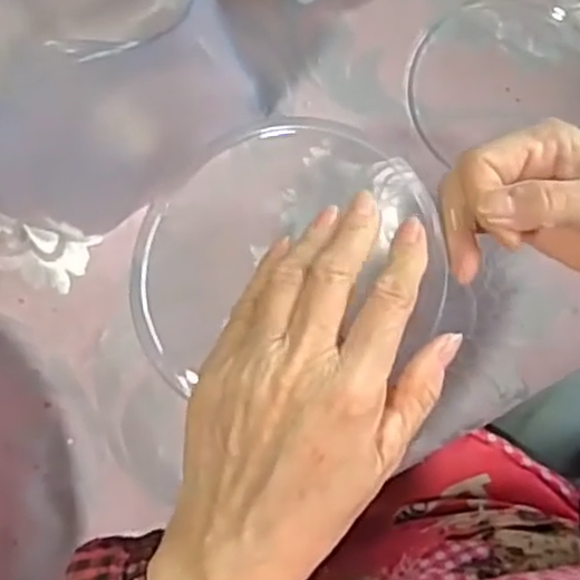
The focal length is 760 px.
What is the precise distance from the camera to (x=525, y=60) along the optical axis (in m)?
0.453

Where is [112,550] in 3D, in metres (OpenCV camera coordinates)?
(-0.061, 0.092, 0.306)

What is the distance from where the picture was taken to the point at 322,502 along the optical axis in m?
0.272

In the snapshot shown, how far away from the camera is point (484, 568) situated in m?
0.420

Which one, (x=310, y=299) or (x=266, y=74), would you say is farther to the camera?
(x=266, y=74)

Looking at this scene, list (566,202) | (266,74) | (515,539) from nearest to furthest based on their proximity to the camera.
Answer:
(566,202) → (515,539) → (266,74)

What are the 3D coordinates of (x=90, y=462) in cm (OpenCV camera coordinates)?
(-10.6, 9.3, 46.7)

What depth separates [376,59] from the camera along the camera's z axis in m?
0.469

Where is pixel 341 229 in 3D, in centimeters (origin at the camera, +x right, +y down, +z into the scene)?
(2.1, -2.4, 29.9)

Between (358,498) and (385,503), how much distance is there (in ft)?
0.822

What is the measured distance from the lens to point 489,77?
0.456 m

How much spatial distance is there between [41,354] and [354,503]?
0.261 meters

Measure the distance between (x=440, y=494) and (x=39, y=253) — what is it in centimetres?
29.1

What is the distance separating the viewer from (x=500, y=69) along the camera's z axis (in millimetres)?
456

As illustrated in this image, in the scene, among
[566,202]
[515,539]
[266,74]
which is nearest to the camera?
[566,202]

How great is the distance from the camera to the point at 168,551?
0.289 metres

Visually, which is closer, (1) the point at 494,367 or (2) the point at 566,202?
(2) the point at 566,202

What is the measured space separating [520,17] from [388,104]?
10.6cm

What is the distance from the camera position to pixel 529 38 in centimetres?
45.6

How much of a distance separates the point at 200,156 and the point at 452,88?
159mm

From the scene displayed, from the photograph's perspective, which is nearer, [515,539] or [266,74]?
[515,539]

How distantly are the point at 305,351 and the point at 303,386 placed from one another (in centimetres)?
1.2

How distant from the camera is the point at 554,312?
1.422ft
